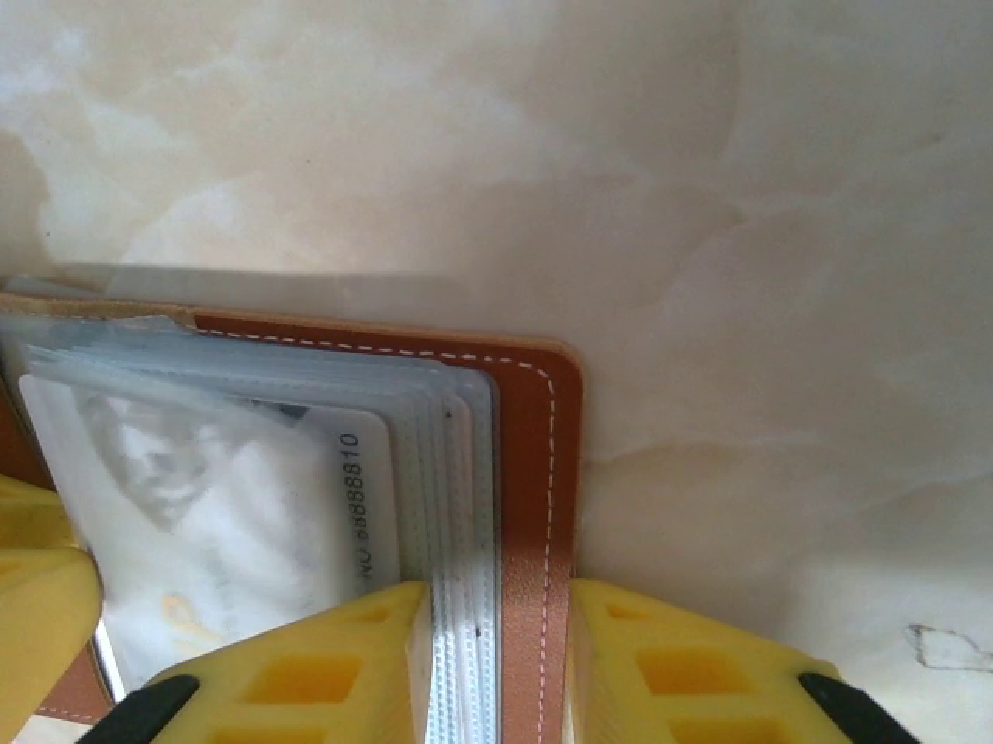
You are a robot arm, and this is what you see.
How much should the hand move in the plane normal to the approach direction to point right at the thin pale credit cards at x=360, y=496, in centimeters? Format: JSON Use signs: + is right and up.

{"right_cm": -1.9, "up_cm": 2.2}

